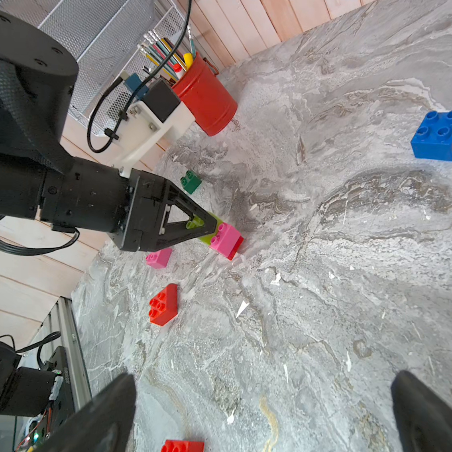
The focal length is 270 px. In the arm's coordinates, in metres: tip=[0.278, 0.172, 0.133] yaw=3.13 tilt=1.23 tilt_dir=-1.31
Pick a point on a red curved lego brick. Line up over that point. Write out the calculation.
Red curved lego brick: pixel (162, 313)
Going straight down, the gripper lands at: (381, 424)
Gap right in the picture ~ -0.247 m
Gap up in the picture ~ 0.125 m
Picture right, in the arm's axes = (cos(yaw), sin(yaw)) = (cos(3.13), sin(3.13)) = (-1.000, 0.012)
Picture up, in the arm's axes = (-sin(yaw), cos(yaw)) = (-0.012, -1.000)
Move = gap right * picture right + gap up * picture up = -0.247 * (-1.000, 0.012) + 0.125 * (-0.012, -1.000) = (0.245, -0.128) m
New position = tip + move = (0.278, 0.172) + (0.245, -0.128) = (0.523, 0.044) m
Distance to move = sqrt(0.245**2 + (-0.128)**2) = 0.276 m
Already lined up (within 0.02 m)? 0.276 >= 0.02, so no
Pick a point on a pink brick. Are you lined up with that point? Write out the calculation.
Pink brick: pixel (157, 261)
Going straight down, the gripper lands at: (381, 424)
Gap right in the picture ~ -0.297 m
Gap up in the picture ~ 0.220 m
Picture right, in the arm's axes = (cos(yaw), sin(yaw)) = (cos(3.13), sin(3.13)) = (-1.000, 0.012)
Picture up, in the arm's axes = (-sin(yaw), cos(yaw)) = (-0.012, -1.000)
Move = gap right * picture right + gap up * picture up = -0.297 * (-1.000, 0.012) + 0.220 * (-0.012, -1.000) = (0.294, -0.224) m
New position = tip + move = (0.278, 0.172) + (0.294, -0.224) = (0.572, -0.052) m
Distance to move = sqrt(0.294**2 + (-0.224)**2) = 0.370 m
Lined up (within 0.02 m)? 0.370 >= 0.02, so no
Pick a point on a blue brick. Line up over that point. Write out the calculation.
Blue brick: pixel (441, 133)
Going straight down, the gripper lands at: (381, 424)
Gap right in the picture ~ 0.105 m
Gap up in the picture ~ 0.182 m
Picture right, in the arm's axes = (cos(yaw), sin(yaw)) = (cos(3.13), sin(3.13)) = (-1.000, 0.012)
Picture up, in the arm's axes = (-sin(yaw), cos(yaw)) = (-0.012, -1.000)
Move = gap right * picture right + gap up * picture up = 0.105 * (-1.000, 0.012) + 0.182 * (-0.012, -1.000) = (-0.107, -0.181) m
New position = tip + move = (0.278, 0.172) + (-0.107, -0.181) = (0.171, -0.009) m
Distance to move = sqrt((-0.107)**2 + (-0.181)**2) = 0.210 m
Already lined up (within 0.02 m)? 0.210 >= 0.02, so no
